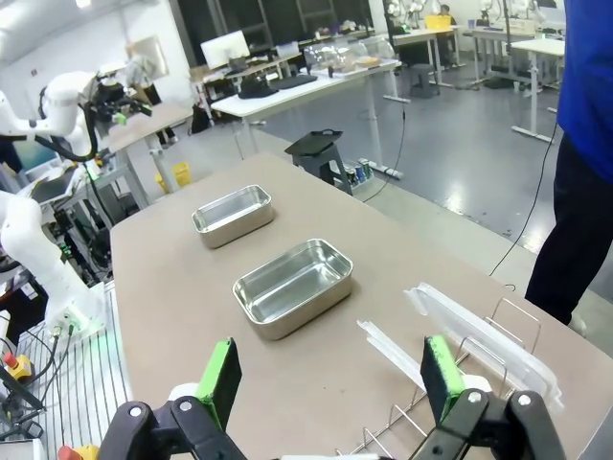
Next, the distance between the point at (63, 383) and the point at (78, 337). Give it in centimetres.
14.9

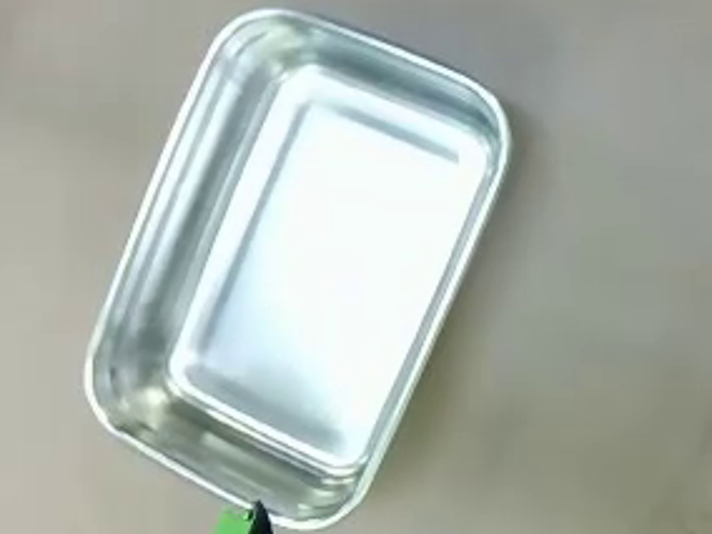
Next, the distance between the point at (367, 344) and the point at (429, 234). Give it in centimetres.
5.4

